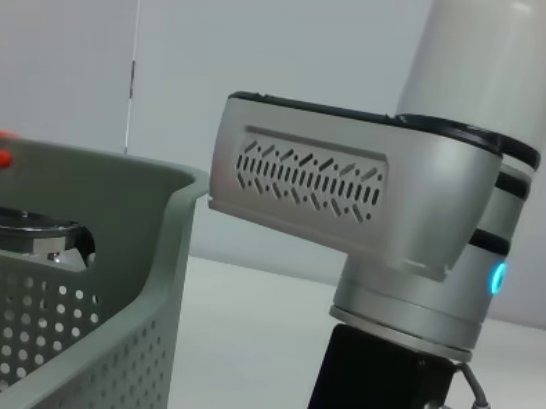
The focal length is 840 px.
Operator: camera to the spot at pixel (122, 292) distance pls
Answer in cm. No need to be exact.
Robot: Close to 41 centimetres.
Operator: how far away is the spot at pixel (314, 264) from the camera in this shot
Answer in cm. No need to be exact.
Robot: I'd estimate 92 centimetres.
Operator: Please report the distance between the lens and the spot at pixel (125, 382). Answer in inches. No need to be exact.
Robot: I'd say 12 inches.
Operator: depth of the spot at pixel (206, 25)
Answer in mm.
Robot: It's roughly 915 millimetres from the lens.
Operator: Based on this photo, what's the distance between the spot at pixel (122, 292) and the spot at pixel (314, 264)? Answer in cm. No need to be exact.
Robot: That's roughly 52 centimetres.
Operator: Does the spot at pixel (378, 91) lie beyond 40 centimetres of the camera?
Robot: Yep.
